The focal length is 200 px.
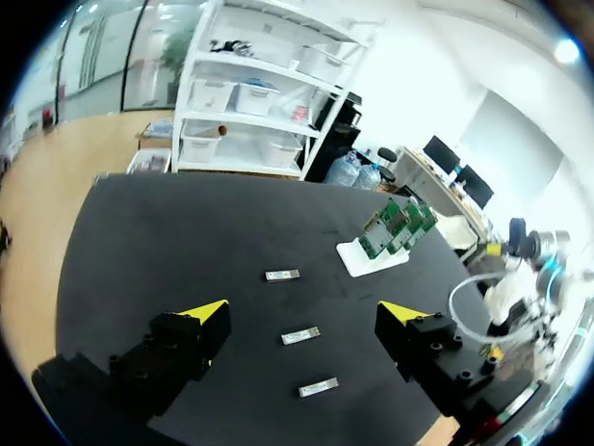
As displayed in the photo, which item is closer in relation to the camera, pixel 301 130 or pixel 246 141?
pixel 301 130

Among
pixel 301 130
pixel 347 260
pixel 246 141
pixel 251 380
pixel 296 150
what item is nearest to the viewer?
pixel 251 380

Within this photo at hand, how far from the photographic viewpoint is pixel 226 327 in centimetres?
9.9

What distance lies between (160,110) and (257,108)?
2.09 m

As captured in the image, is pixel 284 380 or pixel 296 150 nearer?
pixel 284 380

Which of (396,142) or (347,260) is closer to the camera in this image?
(347,260)

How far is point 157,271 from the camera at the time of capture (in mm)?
232

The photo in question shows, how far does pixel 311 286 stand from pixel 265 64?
1.28 meters

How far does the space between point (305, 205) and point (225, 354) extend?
0.36 metres

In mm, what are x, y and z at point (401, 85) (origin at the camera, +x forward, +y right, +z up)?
(1763, 1230, 1661)

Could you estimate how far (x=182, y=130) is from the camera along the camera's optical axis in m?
1.17

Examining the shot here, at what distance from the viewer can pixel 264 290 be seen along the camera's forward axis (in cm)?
28.8

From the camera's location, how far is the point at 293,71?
1.11m

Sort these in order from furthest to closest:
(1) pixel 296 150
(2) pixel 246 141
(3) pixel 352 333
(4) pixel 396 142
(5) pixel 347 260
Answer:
(4) pixel 396 142, (2) pixel 246 141, (1) pixel 296 150, (5) pixel 347 260, (3) pixel 352 333

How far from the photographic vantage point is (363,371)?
0.24m

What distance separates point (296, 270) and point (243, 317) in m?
0.12

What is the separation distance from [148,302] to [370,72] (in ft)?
7.88

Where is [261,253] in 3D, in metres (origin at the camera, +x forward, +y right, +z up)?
(0.335, -0.060, -0.052)

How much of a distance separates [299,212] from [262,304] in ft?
0.78

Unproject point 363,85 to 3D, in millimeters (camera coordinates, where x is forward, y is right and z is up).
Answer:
(1713, 692, 1477)

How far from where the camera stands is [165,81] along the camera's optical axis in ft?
5.97

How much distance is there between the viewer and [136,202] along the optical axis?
0.28 m

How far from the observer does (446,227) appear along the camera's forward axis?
1716mm
